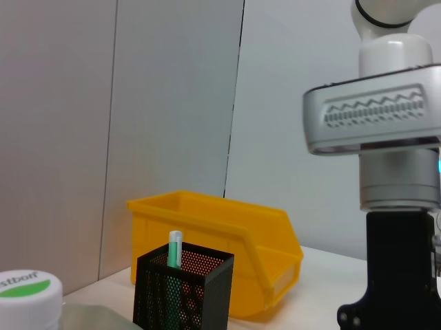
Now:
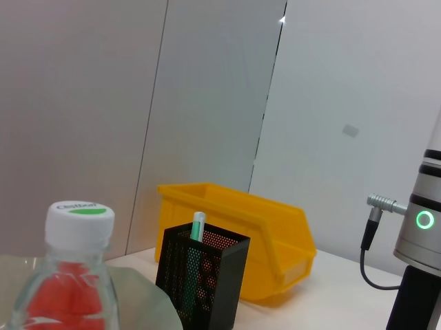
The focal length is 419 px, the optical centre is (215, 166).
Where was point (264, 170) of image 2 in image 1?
[238, 168]
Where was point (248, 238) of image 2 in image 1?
[232, 255]
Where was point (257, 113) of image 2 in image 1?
[226, 110]
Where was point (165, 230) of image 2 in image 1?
[138, 258]
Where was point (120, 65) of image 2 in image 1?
[70, 73]
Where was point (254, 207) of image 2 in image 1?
[233, 212]
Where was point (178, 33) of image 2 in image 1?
[133, 32]
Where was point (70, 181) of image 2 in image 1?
[25, 209]
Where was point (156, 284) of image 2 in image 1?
[134, 322]
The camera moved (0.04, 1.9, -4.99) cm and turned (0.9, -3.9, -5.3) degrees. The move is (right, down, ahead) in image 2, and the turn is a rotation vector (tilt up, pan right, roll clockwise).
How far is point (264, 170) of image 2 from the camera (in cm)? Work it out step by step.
Match in image 1: (238, 168)
Lens distortion: small
With the camera's turn undone = (238, 168) rotated by (-0.9, 3.9, 5.3) degrees = (266, 178)
Shift in y = 178 - 170 = 8 px, too small to triangulate
Estimated depth ≈ 99.1 cm
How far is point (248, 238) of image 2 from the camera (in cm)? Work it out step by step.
Match in image 1: (232, 255)
Lens distortion: small
With the camera's turn undone = (232, 255) rotated by (-0.9, 3.9, 5.3) degrees = (252, 265)
Shift in y = 265 - 238 = 27 px
Pixels from centre = 265 - 166 = 99 px
Depth = (focal length · move down - pixels from centre · move ahead) / shift = (419 · 1.9 - 99 · (-4.99)) / 27 = (796.1 - (-494.01)) / 27 = 1290.11 / 27 = 47.8 cm
